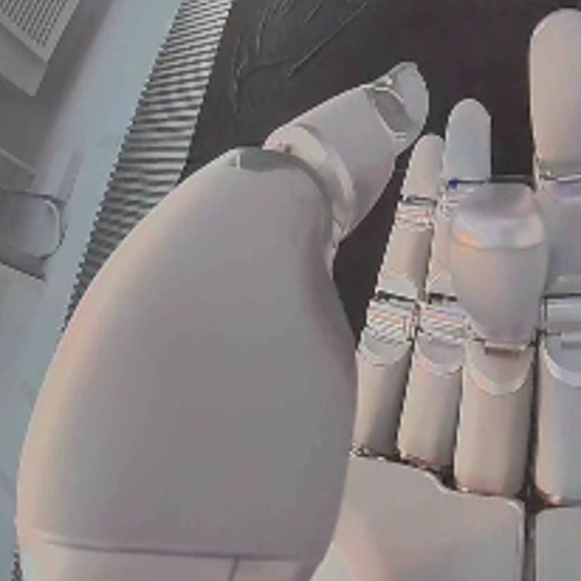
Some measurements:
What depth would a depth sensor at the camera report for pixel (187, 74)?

approx. 1.26 m

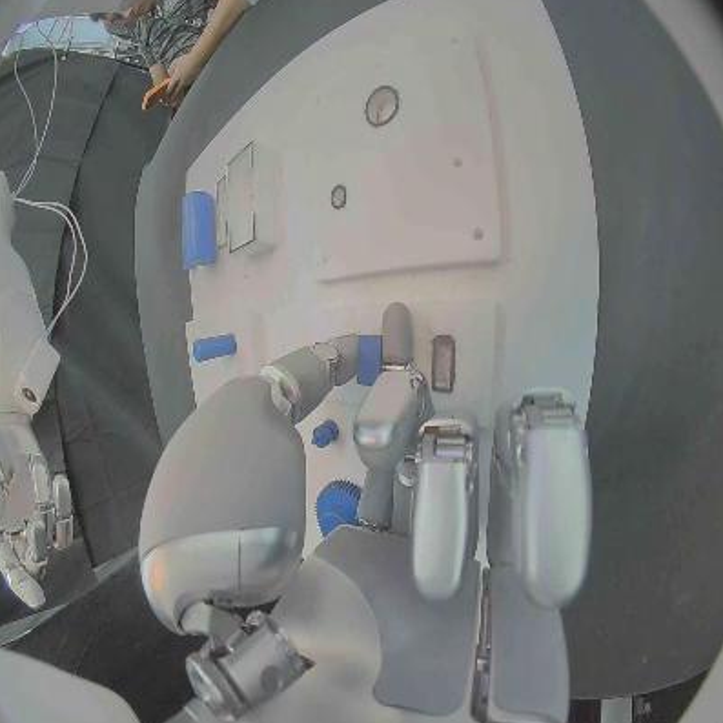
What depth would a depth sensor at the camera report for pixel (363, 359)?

approx. 0.13 m

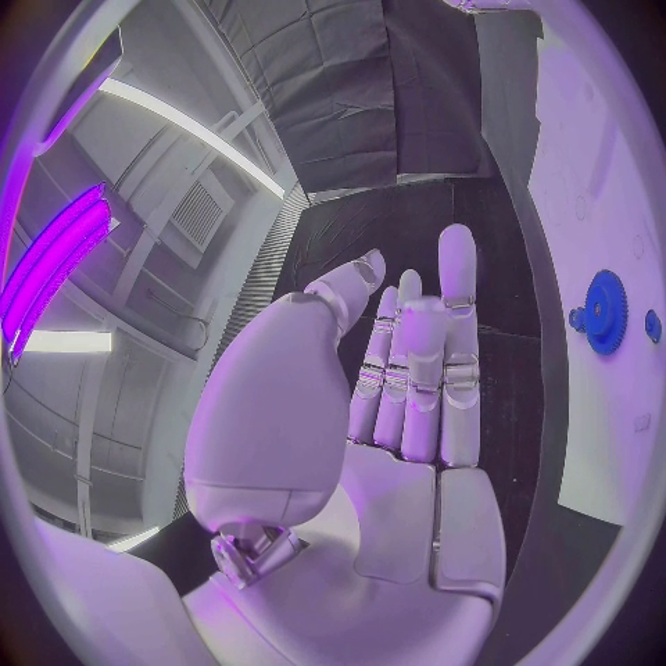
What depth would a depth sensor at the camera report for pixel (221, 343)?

approx. 1.22 m

